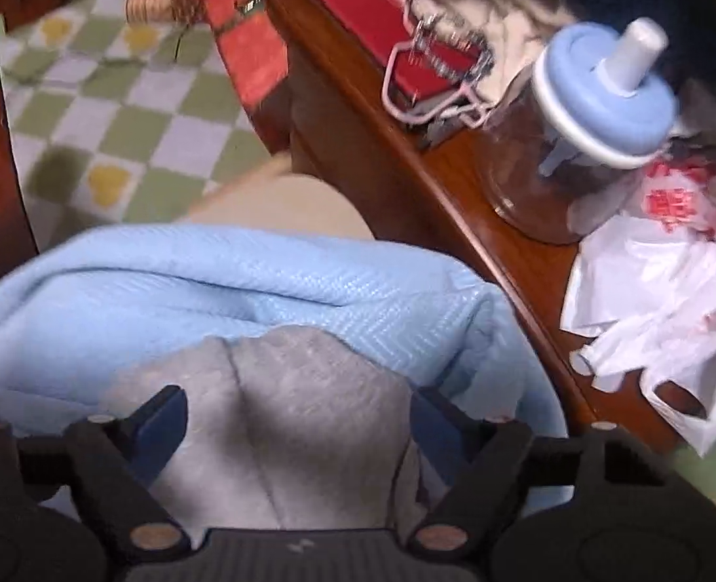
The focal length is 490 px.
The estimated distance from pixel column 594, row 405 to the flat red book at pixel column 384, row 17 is 14 inches.
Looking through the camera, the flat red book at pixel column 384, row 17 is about 15 inches away.
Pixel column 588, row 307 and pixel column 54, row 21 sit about 60 inches from each other.
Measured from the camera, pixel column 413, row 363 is 9 inches away.
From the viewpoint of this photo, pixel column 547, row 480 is 3 inches away.
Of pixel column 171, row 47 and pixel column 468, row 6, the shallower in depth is pixel column 468, row 6.
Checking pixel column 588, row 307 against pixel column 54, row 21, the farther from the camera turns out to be pixel column 54, row 21.
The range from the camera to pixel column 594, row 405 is 12 inches.
